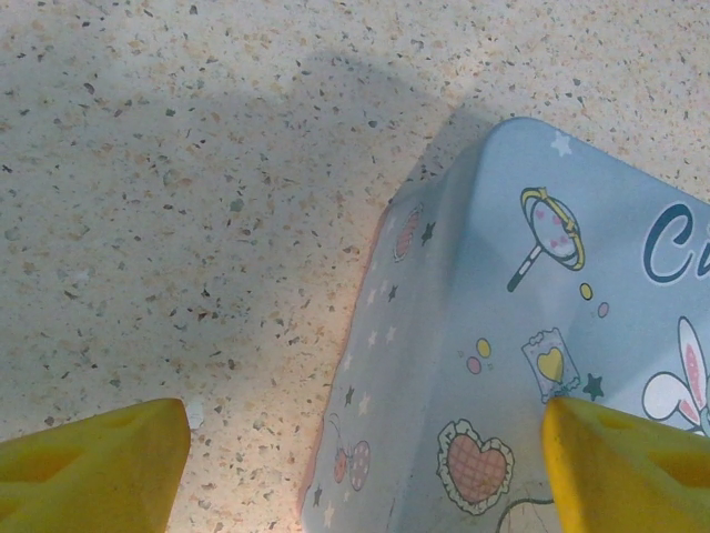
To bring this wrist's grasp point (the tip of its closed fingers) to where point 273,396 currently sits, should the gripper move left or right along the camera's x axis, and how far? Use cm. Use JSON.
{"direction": "left", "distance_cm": 2.9}

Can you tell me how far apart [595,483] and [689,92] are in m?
0.25

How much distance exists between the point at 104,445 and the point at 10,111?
12.1 centimetres

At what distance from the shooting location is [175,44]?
15.2 cm

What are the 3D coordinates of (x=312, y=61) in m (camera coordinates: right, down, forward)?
(-0.017, -0.079, 0.166)

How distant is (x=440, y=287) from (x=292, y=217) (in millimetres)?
79

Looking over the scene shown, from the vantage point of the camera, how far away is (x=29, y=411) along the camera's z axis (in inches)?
4.97

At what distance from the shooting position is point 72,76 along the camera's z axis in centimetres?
14.1

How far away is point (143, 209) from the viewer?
142mm

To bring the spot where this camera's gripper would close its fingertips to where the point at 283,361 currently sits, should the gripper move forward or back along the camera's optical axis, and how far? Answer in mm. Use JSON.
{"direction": "forward", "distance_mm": 57}

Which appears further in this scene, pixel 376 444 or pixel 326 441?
pixel 326 441

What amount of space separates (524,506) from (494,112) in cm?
15.7

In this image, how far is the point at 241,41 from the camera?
0.16 metres

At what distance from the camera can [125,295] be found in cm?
13.8

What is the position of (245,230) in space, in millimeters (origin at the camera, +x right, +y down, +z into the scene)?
(-38, -12, 151)

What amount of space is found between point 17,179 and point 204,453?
0.342 ft

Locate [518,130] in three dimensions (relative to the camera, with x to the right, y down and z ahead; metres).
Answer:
(0.038, -0.032, 0.100)

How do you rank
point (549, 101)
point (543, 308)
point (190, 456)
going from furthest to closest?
point (549, 101)
point (190, 456)
point (543, 308)

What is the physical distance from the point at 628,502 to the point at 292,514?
4.41 inches

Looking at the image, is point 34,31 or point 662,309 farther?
point 34,31

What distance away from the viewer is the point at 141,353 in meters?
0.14

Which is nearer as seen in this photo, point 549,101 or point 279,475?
point 279,475

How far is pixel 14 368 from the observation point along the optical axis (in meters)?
0.13

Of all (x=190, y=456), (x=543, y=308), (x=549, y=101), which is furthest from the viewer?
(x=549, y=101)

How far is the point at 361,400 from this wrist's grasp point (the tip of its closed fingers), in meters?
0.03

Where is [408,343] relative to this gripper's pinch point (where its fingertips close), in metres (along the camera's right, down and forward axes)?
(0.011, -0.016, 0.009)

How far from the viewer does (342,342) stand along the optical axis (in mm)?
157
